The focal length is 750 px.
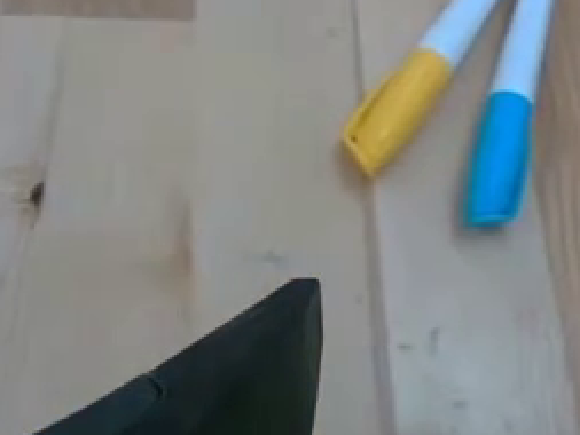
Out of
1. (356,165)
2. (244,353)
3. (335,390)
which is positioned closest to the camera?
(244,353)

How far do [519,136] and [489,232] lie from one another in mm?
26

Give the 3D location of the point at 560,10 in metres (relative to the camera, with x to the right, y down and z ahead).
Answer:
(0.082, -0.063, 0.214)

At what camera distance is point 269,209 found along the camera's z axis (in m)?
0.185

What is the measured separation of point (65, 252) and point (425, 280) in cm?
8.2

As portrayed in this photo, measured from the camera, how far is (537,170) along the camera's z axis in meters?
0.193

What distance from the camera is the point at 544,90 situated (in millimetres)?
203

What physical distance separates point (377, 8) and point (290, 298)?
5.18 inches

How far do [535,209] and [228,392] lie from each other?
0.444ft

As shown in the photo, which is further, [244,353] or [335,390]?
[335,390]

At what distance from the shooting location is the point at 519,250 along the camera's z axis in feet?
0.607

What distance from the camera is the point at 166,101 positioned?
194 mm

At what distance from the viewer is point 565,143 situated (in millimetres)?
198

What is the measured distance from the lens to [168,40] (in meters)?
0.200

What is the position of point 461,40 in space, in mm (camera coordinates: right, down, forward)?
(46, -48, 196)

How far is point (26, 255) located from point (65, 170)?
2.1 centimetres

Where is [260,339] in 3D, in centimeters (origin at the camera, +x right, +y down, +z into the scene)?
(-0.3, 1.4, 8.7)

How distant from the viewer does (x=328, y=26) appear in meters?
0.206

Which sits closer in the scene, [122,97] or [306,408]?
[306,408]

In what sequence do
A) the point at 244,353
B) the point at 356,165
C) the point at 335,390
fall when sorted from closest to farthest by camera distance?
the point at 244,353 → the point at 335,390 → the point at 356,165

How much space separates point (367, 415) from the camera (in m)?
0.169

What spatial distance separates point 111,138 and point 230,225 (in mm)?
36

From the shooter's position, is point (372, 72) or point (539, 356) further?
point (372, 72)
